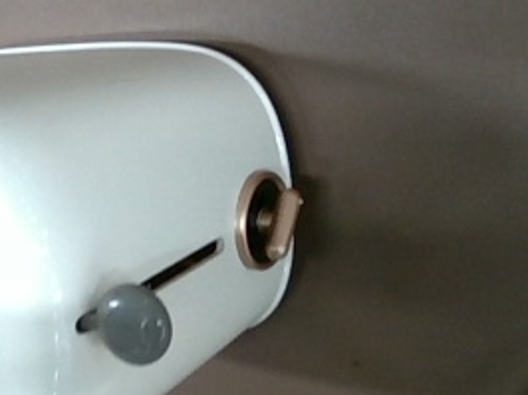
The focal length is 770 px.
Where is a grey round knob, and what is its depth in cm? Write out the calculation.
Location: (135, 324)
Edges: (111, 289), (157, 358)
Apparent span = √((157 - 111)² + (358 - 289)²) = 83 px
Actual span ≈ 2.3 cm
Depth = focal length × actual span / apparent span = 770 × 2.3 / 83 = 21.3 cm
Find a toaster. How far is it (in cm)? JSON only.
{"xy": [96, 199], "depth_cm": 22.9}
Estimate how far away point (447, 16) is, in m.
0.280
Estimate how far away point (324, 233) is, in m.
0.334
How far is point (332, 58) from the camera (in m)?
0.309
